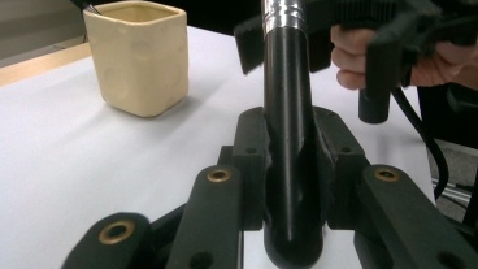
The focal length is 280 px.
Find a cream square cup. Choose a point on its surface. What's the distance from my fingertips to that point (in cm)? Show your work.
Where the fingertips would meet: at (284, 132), depth ≈ 11.4 cm
Cream square cup: at (138, 29), depth ≈ 25.8 cm
Forward = object depth - fingertip depth = 25.8 - 11.4 = 14.4 cm
Right of the fingertips ≈ -12.1 cm
Down from the fingertips ≈ -8.5 cm
Straight-line distance = sqrt(forward^2 + right^2 + down^2) = sqrt(14.4^2 + (-12.1)^2 + (-8.5)^2) = 20.6 cm
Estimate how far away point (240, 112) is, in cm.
35.0
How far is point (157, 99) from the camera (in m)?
0.307
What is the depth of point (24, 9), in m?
1.237
